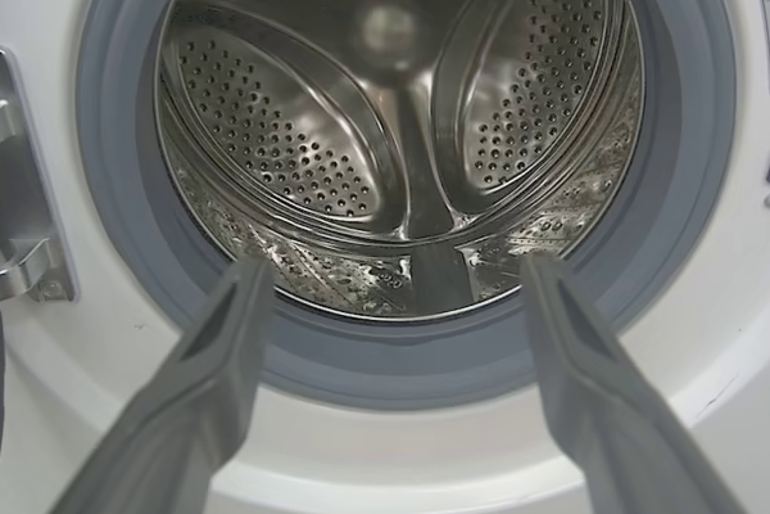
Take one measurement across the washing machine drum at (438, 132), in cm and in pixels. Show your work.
Actual size ~ 33.4 cm
Endpoints: (82, 132), (730, 132)
Size in the image = 730 - 82 = 648 px
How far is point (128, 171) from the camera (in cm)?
33.2
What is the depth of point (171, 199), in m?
0.39
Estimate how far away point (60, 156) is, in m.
0.33
